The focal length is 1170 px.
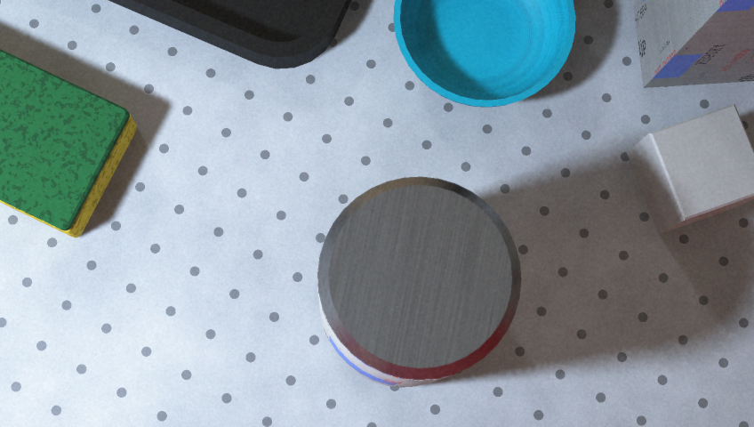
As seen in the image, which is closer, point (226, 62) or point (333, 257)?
point (333, 257)

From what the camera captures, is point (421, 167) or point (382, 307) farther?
point (421, 167)

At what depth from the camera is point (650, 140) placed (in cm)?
50.6

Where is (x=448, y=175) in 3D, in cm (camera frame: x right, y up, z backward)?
(3.3, 1.7, -53.9)

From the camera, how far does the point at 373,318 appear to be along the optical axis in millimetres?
416

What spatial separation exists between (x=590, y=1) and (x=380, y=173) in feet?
0.43

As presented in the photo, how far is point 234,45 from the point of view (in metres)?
0.53

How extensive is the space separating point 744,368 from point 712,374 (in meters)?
0.01

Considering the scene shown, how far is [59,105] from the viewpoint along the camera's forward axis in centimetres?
50.9

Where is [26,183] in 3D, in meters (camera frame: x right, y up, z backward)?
(-0.151, 0.013, -0.503)

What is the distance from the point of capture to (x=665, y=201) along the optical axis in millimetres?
513

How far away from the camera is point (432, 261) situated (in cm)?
42.0

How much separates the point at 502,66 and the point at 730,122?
4.17 inches

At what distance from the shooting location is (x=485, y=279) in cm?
42.0

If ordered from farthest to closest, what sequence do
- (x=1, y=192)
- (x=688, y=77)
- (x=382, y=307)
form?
1. (x=688, y=77)
2. (x=1, y=192)
3. (x=382, y=307)

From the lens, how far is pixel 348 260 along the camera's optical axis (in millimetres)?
419

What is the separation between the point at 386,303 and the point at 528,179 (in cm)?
14.8

